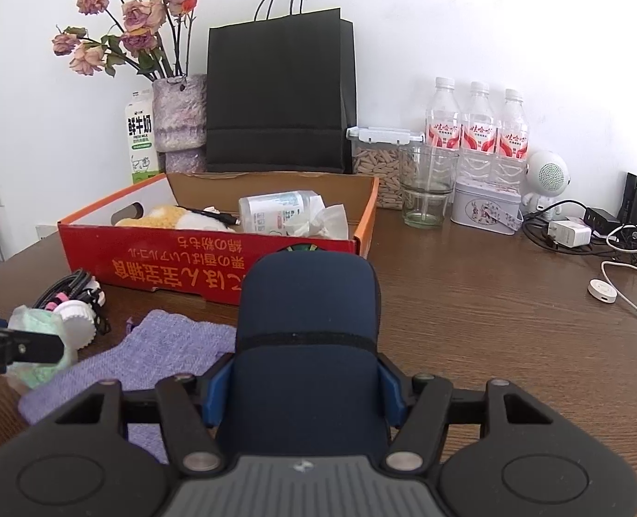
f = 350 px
Does point [140, 281] or point [406, 80] sit farther from the camera? point [406, 80]
What's the depth of point [520, 187] in this frame? No need to be exact. about 517 mm
For this image, determine the depth of point [339, 364]. No need to be exact. about 116 mm
Check the photo: how much farther is point [403, 197] than point [533, 355]? No need to be exact. about 262 mm
